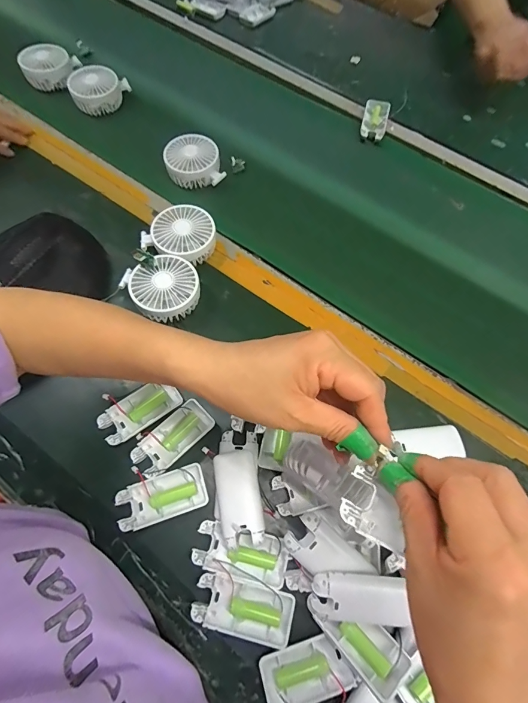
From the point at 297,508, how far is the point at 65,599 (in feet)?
0.756

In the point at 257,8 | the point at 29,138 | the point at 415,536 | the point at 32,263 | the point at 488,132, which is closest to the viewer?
the point at 415,536

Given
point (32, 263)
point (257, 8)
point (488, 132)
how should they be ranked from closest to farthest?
point (32, 263) < point (488, 132) < point (257, 8)

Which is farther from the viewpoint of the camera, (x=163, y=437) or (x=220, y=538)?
(x=163, y=437)

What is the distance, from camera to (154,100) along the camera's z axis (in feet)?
2.196

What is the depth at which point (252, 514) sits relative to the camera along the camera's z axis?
14.28 inches

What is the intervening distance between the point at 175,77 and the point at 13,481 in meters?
0.715

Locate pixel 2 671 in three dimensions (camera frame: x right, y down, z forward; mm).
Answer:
(-133, 163, 183)

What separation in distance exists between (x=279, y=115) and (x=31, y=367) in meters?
0.642

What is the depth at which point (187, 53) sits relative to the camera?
0.658 m

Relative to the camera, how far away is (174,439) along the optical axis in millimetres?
413

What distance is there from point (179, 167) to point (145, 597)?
0.581m

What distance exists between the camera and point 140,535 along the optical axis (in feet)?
1.246

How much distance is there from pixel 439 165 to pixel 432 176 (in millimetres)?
19

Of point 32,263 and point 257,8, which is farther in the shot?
point 257,8

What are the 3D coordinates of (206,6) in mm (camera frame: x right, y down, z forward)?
(-126, -762, 794)

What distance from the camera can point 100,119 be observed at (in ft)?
2.175

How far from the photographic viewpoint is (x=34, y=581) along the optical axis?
226 millimetres

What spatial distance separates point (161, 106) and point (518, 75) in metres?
0.644

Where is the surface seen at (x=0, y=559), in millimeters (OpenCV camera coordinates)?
(-161, 128, 220)

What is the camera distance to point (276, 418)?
221 millimetres

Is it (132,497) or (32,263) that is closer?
(132,497)

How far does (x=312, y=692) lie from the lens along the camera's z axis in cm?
32.2
